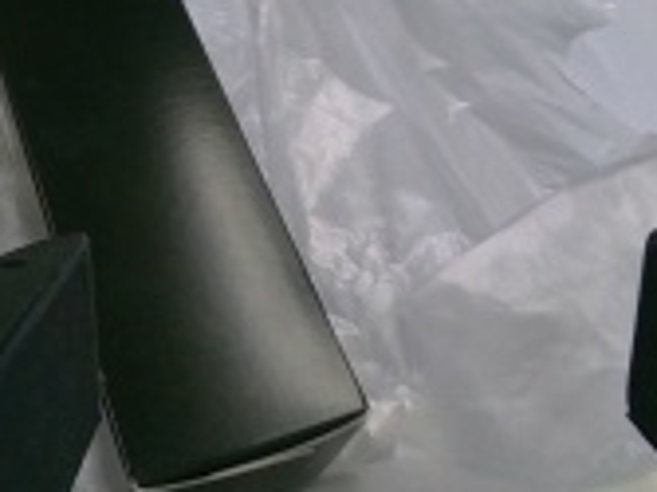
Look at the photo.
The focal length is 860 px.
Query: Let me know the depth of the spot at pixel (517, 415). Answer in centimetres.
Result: 19 cm.
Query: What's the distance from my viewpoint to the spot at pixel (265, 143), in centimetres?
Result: 24 cm.
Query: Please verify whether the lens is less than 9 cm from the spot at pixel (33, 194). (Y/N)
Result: N.
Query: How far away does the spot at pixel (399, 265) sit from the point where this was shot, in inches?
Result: 9 in.
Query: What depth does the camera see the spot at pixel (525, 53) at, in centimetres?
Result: 27 cm.
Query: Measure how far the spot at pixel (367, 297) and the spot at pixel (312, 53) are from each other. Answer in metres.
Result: 0.08 m.
